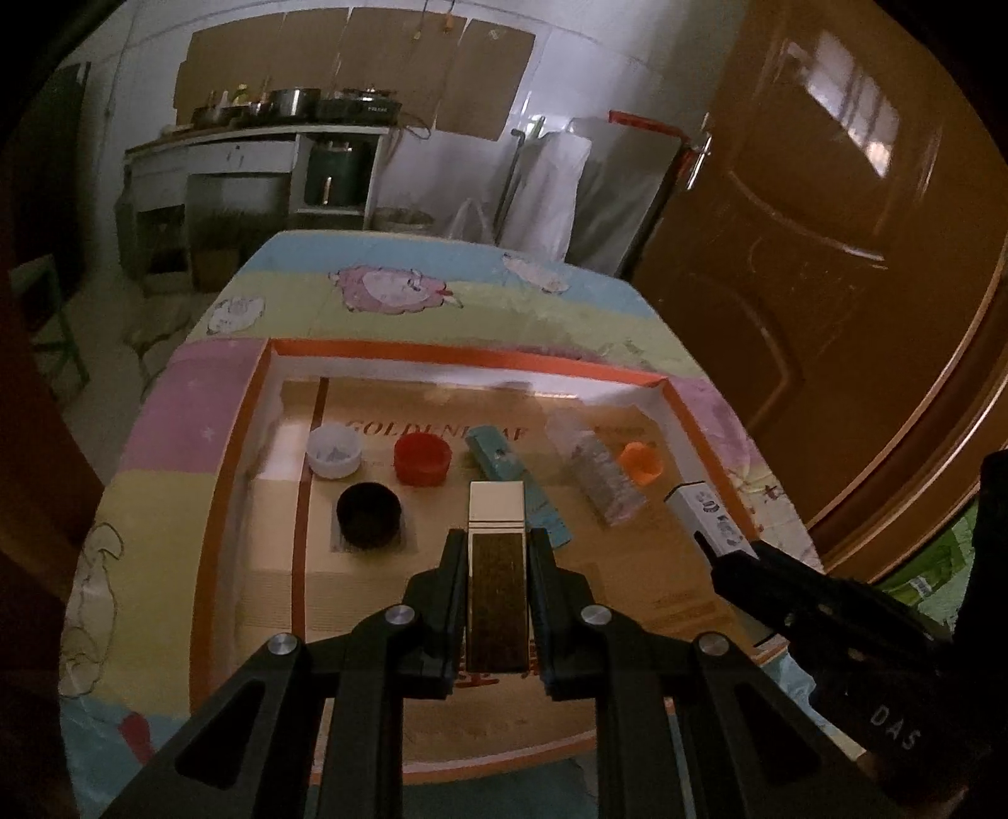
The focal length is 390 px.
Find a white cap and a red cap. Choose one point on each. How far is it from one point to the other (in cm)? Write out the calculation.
White cap: pixel (334, 451), depth ≈ 18.7 cm
Red cap: pixel (423, 458), depth ≈ 19.7 cm
Offset across the image ≈ 4.5 cm
Depth offset = 19.7 - 18.7 = 1.0 cm
Straight-line distance = √(offset across the image² + depth offset²) = √(4.5² + 1.0²) = 4.6 cm
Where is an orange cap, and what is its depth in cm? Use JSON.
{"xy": [641, 463], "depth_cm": 24.7}
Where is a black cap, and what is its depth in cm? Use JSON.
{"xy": [369, 514], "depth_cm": 16.8}
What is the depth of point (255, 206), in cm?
126.7
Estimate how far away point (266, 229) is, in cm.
132.2
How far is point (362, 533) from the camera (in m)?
0.16
